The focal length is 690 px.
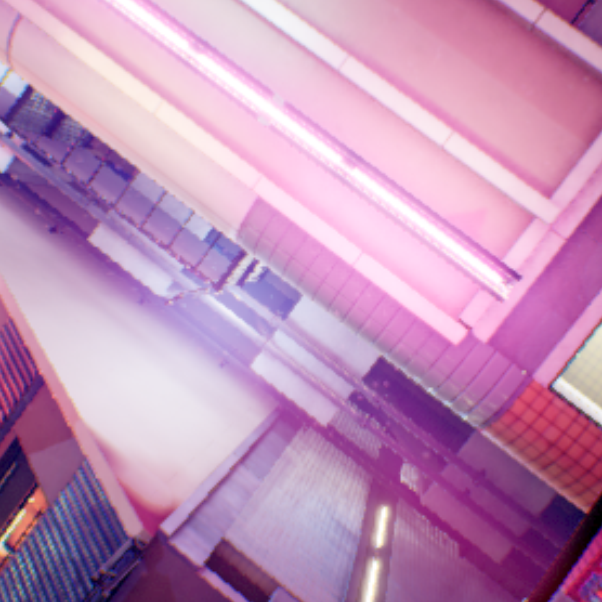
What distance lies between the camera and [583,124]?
899 centimetres

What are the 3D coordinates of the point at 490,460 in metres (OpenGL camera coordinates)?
(4.01, -3.31, -14.49)

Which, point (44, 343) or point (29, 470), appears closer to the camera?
point (44, 343)

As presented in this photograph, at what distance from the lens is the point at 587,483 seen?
942 cm

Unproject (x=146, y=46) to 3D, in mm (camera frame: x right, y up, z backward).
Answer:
(-2219, 3708, -10025)

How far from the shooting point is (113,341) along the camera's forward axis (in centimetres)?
1430

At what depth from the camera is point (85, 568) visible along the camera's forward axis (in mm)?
10190

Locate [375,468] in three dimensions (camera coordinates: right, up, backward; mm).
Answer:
(1822, -3952, -16617)

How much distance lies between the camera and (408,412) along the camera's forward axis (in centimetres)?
2031

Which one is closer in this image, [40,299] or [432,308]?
[432,308]

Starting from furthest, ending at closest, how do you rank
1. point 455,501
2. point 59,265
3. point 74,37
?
point 59,265 > point 455,501 > point 74,37

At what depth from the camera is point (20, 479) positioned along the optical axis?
527 inches

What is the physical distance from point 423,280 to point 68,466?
6195 mm

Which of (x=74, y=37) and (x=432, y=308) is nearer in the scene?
(x=432, y=308)

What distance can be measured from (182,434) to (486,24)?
27.8ft

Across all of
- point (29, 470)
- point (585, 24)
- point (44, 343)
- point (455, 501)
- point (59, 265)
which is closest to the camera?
point (585, 24)

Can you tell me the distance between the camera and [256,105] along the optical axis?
8106 mm

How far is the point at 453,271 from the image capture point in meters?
9.46

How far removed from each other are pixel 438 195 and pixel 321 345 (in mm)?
6212

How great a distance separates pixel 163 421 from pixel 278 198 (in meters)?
5.20

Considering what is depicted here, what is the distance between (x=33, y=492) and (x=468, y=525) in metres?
8.70

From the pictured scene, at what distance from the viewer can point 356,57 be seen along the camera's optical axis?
31.1ft

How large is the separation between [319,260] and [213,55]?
3149 mm
